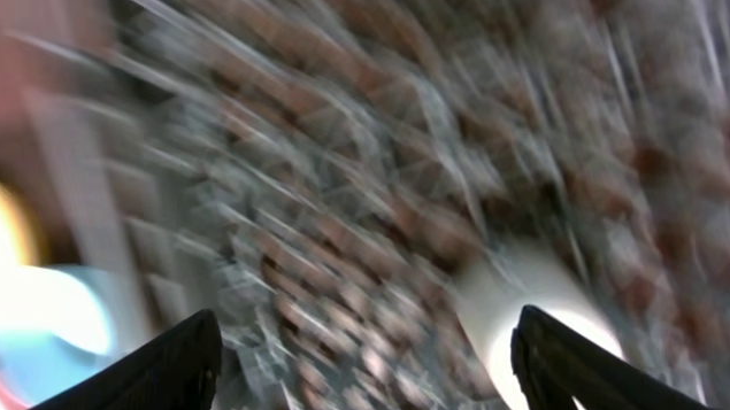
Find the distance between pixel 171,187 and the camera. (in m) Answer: 0.310 meters.
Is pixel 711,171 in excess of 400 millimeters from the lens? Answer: No.
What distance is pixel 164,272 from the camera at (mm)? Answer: 320 millimeters.
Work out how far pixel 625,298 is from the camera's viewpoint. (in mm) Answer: 250 millimeters.
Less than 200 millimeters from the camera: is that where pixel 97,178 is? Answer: No.
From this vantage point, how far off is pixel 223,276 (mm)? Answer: 305 millimeters.
